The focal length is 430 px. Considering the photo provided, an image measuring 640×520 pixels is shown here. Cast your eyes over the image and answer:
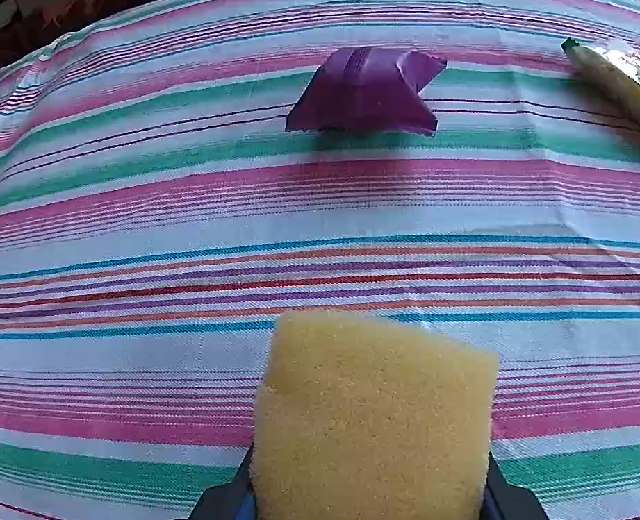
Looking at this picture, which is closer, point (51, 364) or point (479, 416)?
point (479, 416)

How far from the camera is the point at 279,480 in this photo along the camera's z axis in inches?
3.62

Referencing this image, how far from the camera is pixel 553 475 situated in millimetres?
103

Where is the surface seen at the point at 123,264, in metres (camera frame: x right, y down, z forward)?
(-0.081, -0.001, 0.164)

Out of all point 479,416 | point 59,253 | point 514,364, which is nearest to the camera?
point 479,416

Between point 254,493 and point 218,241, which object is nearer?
point 254,493

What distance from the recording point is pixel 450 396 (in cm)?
9.2

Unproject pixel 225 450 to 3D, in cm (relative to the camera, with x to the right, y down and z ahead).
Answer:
(-3.1, 5.9, 12.2)

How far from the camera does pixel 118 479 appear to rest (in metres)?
0.121

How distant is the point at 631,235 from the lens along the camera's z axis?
14.0cm

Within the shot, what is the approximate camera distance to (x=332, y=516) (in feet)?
0.287

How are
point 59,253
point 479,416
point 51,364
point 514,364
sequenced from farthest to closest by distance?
1. point 59,253
2. point 51,364
3. point 514,364
4. point 479,416

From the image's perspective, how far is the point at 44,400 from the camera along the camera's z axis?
0.139m

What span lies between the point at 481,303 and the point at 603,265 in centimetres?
5.4

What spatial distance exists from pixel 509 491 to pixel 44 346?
0.177 m

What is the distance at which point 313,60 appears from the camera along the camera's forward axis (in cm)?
21.1

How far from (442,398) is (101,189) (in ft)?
0.588

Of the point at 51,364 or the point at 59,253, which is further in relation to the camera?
the point at 59,253

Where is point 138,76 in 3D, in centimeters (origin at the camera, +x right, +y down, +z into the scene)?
(-11.4, -11.8, 23.3)

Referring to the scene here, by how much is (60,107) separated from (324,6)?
0.596ft

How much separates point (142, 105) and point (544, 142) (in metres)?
0.206

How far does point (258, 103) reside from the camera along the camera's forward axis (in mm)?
199

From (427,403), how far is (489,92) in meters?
0.160
